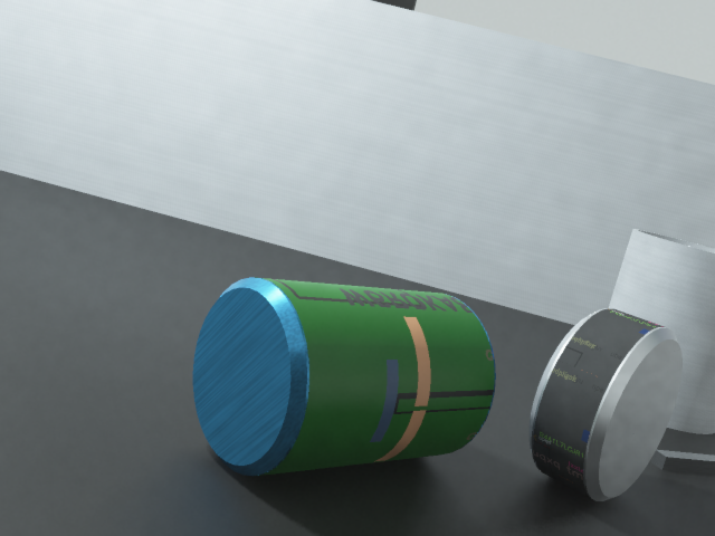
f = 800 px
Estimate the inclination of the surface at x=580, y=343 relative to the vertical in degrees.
About 41°.
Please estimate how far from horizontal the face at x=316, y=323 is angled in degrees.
About 37°.
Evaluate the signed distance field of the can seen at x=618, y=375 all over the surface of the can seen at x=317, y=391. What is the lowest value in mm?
About 21 mm.
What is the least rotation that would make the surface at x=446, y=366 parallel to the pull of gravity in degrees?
About 25°.
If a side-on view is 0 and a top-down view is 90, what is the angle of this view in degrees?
About 10°.
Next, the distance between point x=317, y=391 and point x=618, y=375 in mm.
About 135 mm.
